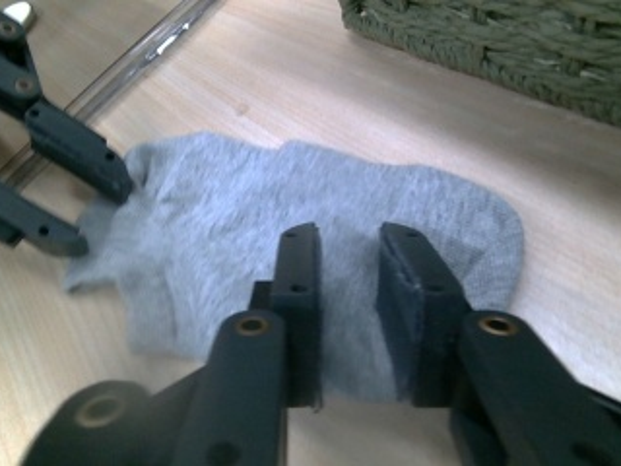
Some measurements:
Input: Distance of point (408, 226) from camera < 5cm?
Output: no
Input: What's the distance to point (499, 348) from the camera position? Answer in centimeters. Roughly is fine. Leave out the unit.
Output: 6
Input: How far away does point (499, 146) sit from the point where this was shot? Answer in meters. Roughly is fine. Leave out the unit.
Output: 0.12
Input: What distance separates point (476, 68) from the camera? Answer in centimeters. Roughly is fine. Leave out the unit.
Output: 13
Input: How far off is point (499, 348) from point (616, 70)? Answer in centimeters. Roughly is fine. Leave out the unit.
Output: 8
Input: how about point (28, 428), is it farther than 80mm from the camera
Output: yes
